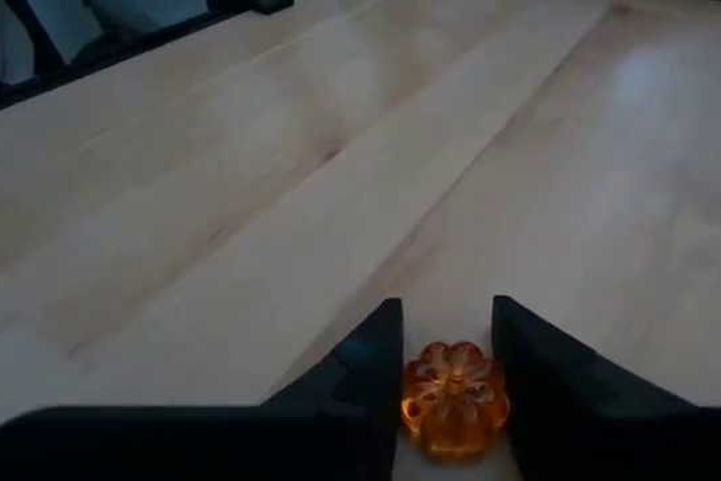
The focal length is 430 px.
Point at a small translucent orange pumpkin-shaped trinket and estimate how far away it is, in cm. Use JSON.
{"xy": [454, 398], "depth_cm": 8.5}
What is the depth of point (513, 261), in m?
0.113
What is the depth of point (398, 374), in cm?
8.8
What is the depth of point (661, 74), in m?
0.190
